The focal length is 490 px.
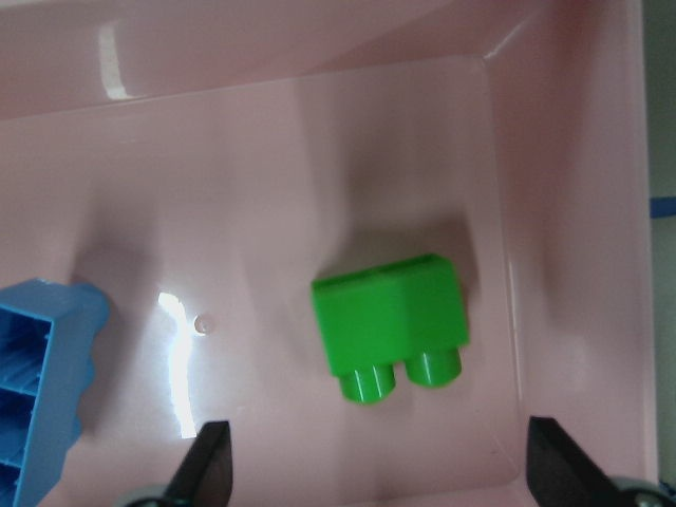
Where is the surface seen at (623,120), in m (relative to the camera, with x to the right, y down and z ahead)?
(0.086, -0.040, 0.148)

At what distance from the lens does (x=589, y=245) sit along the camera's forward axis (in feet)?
0.575

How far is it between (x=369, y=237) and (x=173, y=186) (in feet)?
0.323

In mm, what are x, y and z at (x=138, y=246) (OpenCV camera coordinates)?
(-100, -3, 243)

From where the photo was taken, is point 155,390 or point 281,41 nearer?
point 281,41

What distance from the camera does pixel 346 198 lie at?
241 millimetres

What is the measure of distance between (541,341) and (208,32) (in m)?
0.189

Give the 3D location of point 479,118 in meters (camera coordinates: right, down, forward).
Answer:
(0.067, -0.065, 0.236)

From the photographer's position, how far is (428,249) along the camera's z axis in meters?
0.245

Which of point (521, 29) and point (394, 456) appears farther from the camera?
point (394, 456)

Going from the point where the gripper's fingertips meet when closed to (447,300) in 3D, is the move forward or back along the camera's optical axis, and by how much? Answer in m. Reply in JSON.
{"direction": "forward", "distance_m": 0.054}

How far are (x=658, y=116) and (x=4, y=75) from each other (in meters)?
0.284

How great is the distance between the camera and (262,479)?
26.2 cm

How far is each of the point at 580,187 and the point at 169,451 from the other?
0.766 feet

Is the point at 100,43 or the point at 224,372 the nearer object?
the point at 100,43

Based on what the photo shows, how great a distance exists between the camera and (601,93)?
0.505ft

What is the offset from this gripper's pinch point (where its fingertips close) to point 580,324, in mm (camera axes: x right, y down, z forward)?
(81, -30, 29)

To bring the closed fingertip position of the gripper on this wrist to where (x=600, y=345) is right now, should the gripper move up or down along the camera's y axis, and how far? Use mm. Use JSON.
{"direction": "up", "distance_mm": 24}

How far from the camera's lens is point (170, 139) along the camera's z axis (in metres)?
0.236

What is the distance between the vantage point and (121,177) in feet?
0.782

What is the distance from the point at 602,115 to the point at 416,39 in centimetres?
8.3

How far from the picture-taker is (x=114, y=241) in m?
0.243

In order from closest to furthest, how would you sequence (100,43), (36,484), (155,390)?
(100,43) < (36,484) < (155,390)

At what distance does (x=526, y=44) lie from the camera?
193 mm

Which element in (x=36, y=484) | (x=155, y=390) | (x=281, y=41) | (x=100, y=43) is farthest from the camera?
(x=155, y=390)

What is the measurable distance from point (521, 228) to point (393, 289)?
0.067 metres

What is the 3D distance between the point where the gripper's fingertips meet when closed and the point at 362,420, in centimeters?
10.3
